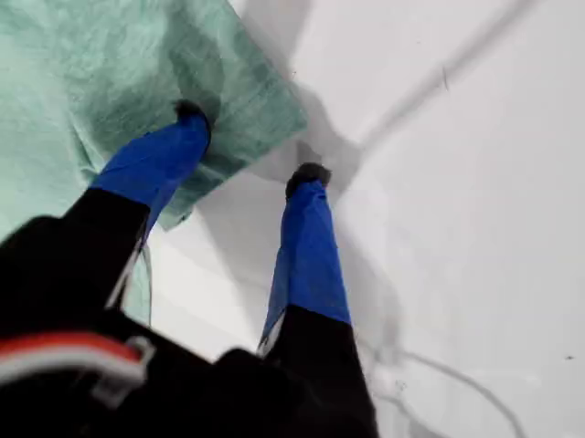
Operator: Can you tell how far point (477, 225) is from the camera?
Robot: Approximately 197 mm
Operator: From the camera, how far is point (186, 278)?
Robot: Approximately 296 mm
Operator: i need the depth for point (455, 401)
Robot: Approximately 268 mm
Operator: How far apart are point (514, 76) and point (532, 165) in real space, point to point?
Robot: Approximately 37 mm
